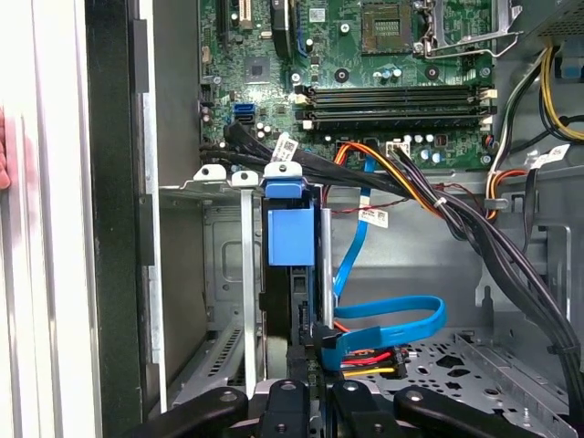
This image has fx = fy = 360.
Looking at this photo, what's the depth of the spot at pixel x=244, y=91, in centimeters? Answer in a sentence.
The spot at pixel x=244, y=91 has a depth from the camera of 30.7 cm.
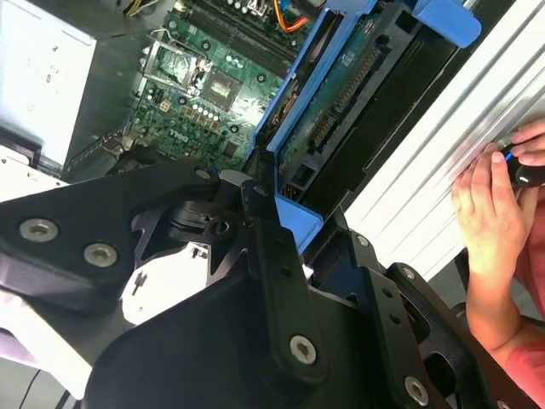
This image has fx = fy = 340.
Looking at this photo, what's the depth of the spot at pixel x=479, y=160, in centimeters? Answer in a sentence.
The spot at pixel x=479, y=160 has a depth from the camera of 44.9 cm.
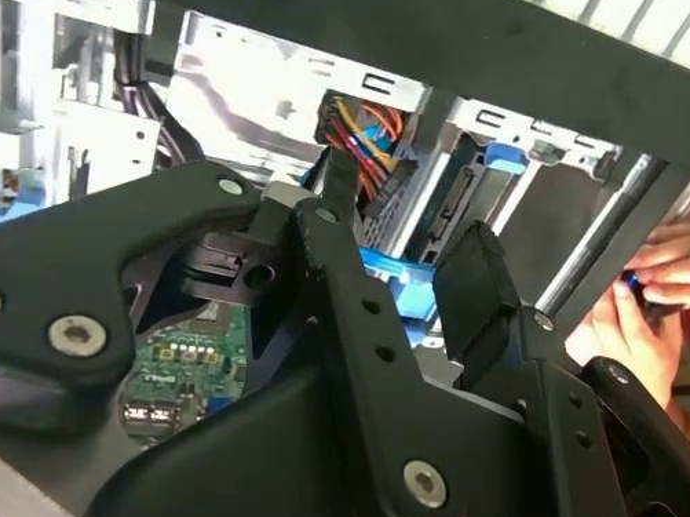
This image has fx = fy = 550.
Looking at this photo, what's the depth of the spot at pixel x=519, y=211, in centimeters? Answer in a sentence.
The spot at pixel x=519, y=211 has a depth from the camera of 34.0 cm.
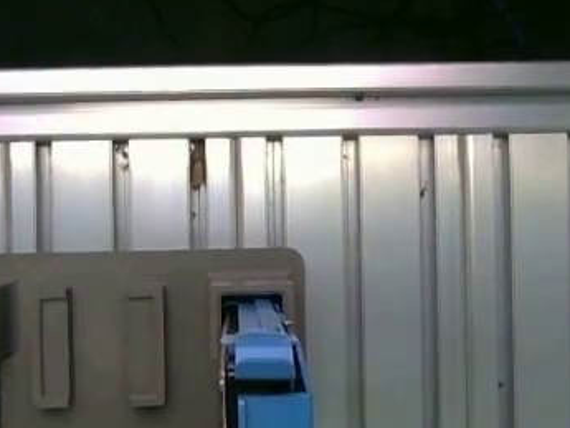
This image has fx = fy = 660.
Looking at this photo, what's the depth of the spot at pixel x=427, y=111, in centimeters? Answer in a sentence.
The spot at pixel x=427, y=111 has a depth from the camera of 34.9 cm.
